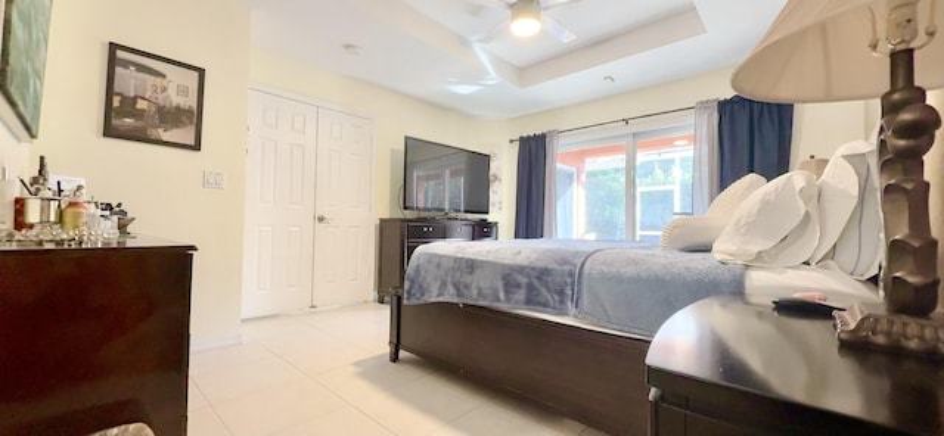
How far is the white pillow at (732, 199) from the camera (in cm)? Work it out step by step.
Opposite edges: (711, 218), (758, 174)
Real size across the view ≈ 30.4 cm
Size in the image = √((758 - 711)² + (218 - 174)²) = 64 px
Focal length ≈ 390 px
Distance from the camera = focal length · real size / size in the image = 390 · 30.4 / 64 = 185.2 cm
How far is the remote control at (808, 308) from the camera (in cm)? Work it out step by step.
Opposite edges: (772, 301), (843, 310)
Real size across the view ≈ 13.1 cm
Size in the image = √((843 - 772)² + (310 - 301)²) = 72 px
Distance from the camera = focal length · real size / size in the image = 390 · 13.1 / 72 = 71.0 cm
